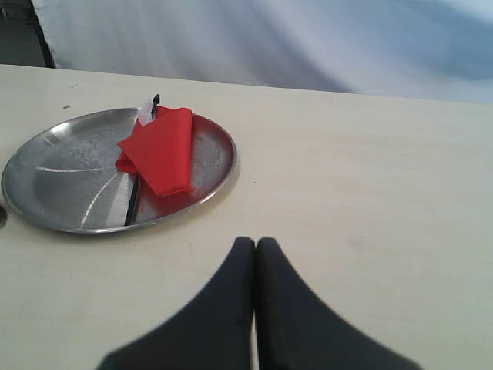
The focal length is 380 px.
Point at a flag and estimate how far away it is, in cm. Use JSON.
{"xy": [161, 146], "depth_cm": 42.3}
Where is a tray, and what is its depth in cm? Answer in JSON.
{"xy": [62, 177], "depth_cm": 41.6}
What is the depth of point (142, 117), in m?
0.493
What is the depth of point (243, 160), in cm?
45.9
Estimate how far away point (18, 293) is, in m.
0.304
